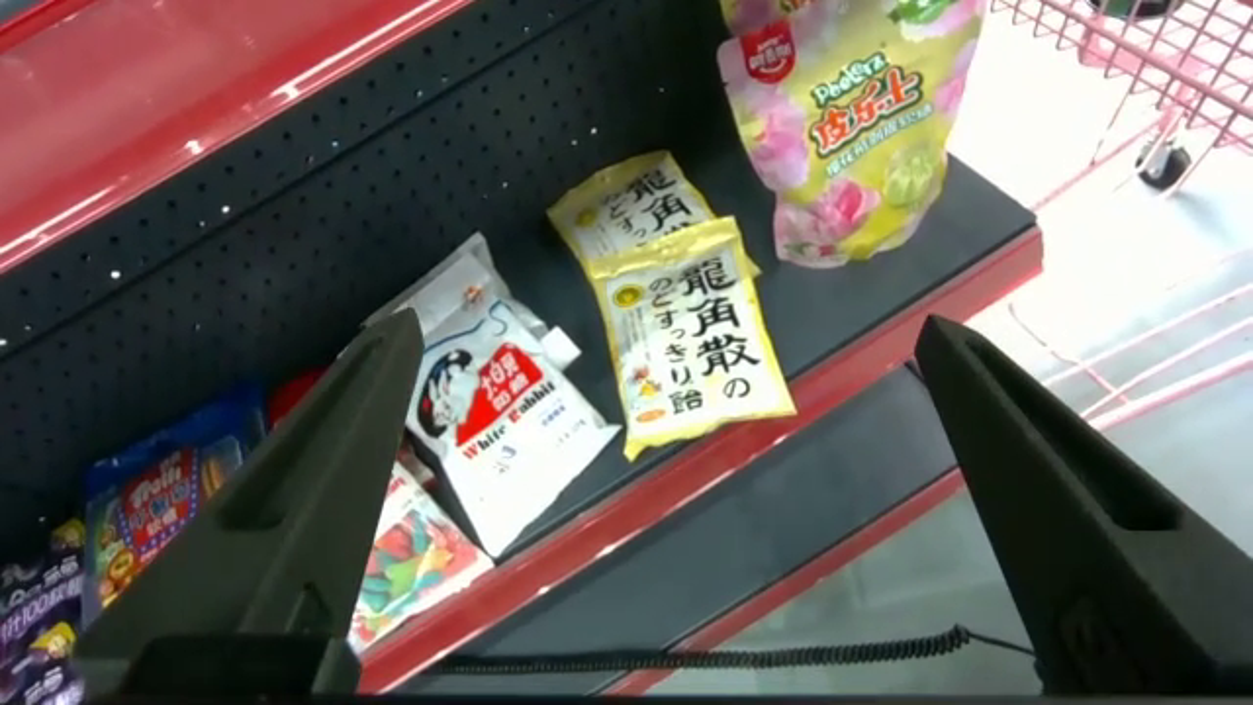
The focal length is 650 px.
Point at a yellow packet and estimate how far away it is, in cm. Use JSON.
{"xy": [697, 373], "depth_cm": 49.5}
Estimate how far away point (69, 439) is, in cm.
56.8
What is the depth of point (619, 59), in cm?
56.9
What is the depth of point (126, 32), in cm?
14.3
